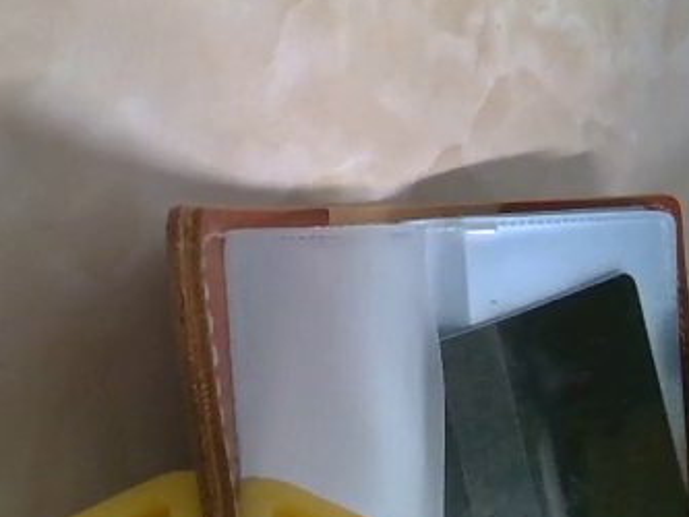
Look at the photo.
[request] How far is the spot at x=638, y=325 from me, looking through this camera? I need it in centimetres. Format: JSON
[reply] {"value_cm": 16.8}
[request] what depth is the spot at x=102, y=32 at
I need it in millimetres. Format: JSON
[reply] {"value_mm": 102}
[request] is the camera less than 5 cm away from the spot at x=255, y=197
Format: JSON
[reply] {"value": false}
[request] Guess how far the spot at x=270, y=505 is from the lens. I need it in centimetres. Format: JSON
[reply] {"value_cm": 8.5}
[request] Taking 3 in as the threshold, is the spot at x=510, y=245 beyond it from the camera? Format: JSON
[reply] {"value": true}
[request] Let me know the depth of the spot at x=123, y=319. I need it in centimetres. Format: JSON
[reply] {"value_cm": 10.4}
